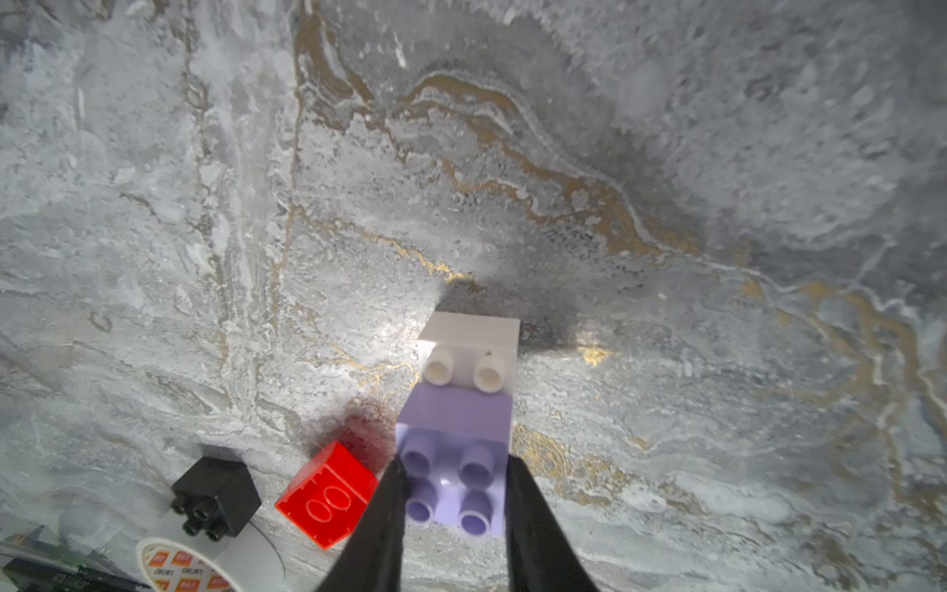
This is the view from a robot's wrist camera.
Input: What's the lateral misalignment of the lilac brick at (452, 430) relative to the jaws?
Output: Left: 0.3 cm.
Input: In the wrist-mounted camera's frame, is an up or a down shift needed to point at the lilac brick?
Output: Up.
